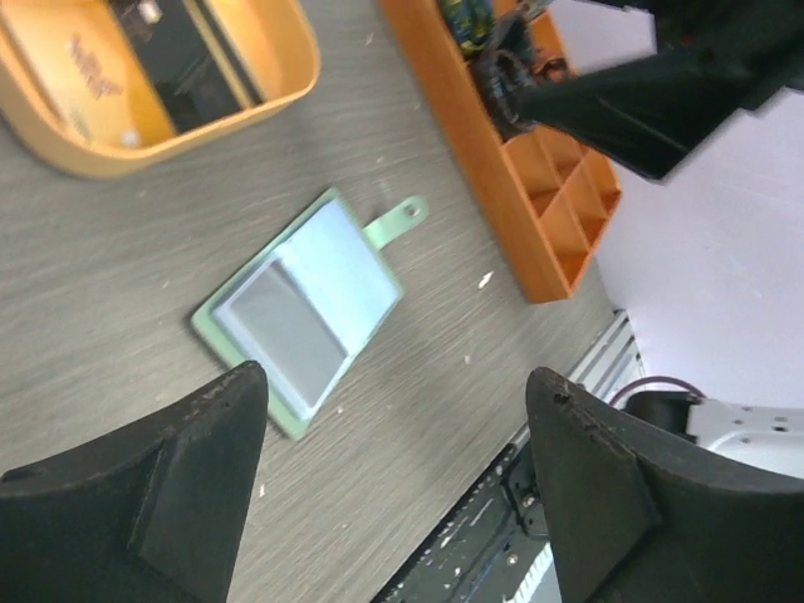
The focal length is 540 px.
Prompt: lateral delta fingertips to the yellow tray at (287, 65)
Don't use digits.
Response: seventy-eight millimetres left

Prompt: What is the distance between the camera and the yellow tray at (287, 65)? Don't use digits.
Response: three hundred seventy-four millimetres

